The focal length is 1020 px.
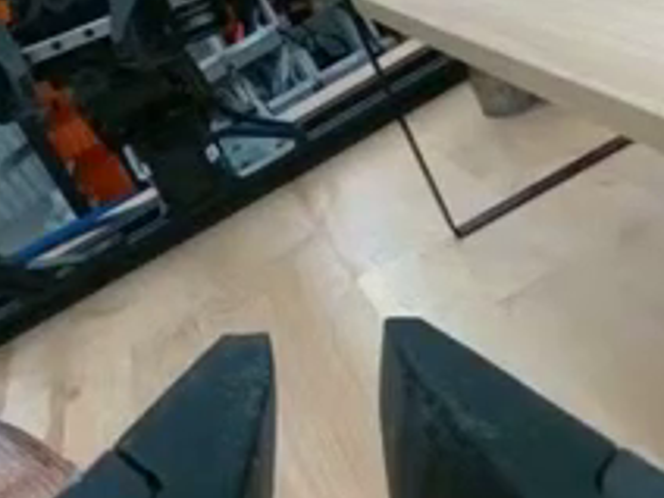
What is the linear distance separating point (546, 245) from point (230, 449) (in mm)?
452

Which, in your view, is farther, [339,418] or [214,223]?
[214,223]

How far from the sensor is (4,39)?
0.555 metres

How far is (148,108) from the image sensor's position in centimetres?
73.3

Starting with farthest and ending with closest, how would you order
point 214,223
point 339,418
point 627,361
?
1. point 214,223
2. point 339,418
3. point 627,361

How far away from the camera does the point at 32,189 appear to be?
2.828 meters

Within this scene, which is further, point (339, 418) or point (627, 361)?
point (339, 418)

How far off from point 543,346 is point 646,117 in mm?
225

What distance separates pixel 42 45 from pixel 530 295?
0.309 m

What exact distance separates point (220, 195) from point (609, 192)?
326 mm

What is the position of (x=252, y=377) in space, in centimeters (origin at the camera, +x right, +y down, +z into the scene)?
(-0.7, 1.1, 8.7)

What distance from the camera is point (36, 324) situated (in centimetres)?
76.5

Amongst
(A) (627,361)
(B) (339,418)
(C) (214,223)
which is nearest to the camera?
(A) (627,361)

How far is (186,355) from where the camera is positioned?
59.2 cm

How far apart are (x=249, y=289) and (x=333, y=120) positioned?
0.209m

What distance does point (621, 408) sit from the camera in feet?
1.265

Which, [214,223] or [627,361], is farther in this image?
[214,223]

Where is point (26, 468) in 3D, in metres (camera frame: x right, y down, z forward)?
(-0.156, 0.111, 0.506)

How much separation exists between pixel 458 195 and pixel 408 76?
215 mm

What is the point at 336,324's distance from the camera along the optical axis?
542mm

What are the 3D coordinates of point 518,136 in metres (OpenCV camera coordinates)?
(0.114, -0.071, 0.641)

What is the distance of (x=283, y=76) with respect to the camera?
2400 mm

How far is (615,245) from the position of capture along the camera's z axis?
481 mm
